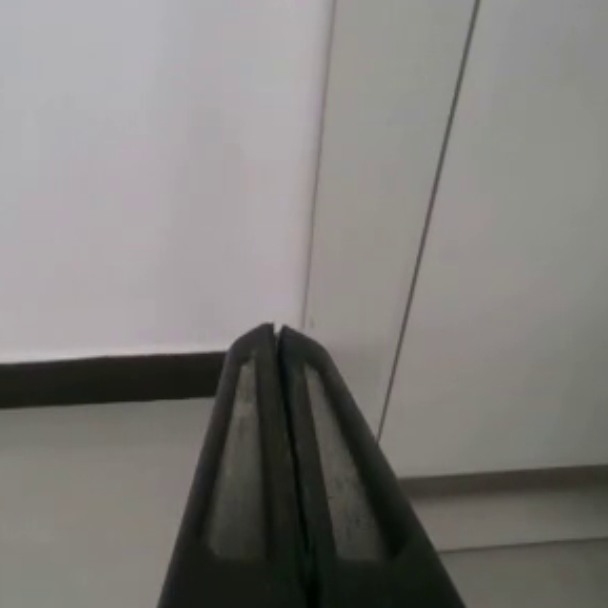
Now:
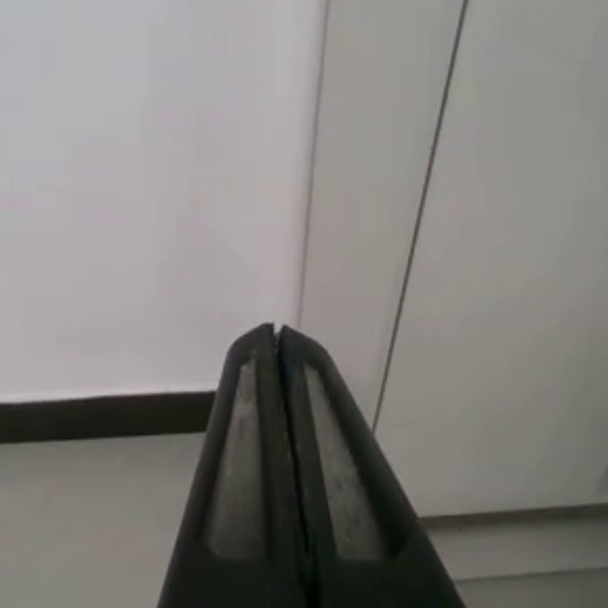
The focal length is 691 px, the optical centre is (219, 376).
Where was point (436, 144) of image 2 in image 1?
[471, 21]
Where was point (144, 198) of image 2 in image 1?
[142, 135]
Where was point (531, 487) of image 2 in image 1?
[560, 442]
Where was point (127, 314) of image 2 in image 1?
[124, 265]
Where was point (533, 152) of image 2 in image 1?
[579, 35]
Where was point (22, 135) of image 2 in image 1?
[10, 62]
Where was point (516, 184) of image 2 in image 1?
[559, 74]
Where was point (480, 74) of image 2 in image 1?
out of view
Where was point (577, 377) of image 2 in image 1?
out of view
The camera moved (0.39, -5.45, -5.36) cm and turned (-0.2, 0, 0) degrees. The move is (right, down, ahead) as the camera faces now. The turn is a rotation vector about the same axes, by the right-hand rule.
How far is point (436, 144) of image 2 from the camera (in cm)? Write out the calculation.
Match in image 1: (471, 21)
Lens distortion: small
Corrected for the turn = (471, 21) rotated by (0.2, 0, 0) degrees = (471, 18)
Shift in y = 18 - 144 = -126 px
Pixels from centre = 18 - 376 = -358 px
Depth = (focal length * move down - pixels from centre * move ahead) / shift = (691 * (-5.45) - (-358) * (-5.36)) / (-126) = (-3765.95 - 1918.88) / (-126) = -5684.83 / (-126) = 45.1 cm
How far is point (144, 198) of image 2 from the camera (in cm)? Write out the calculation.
Match in image 1: (142, 135)
Lens distortion: small
Corrected for the turn = (142, 135) rotated by (0.2, 0, 0) degrees = (142, 132)
Shift in y = 132 - 198 = -66 px
Pixels from centre = 132 - 376 = -244 px
Depth = (focal length * move down - pixels from centre * move ahead) / shift = (691 * (-5.45) - (-244) * (-5.36)) / (-66) = (-3765.95 - 1307.84) / (-66) = -5073.79 / (-66) = 76.9 cm
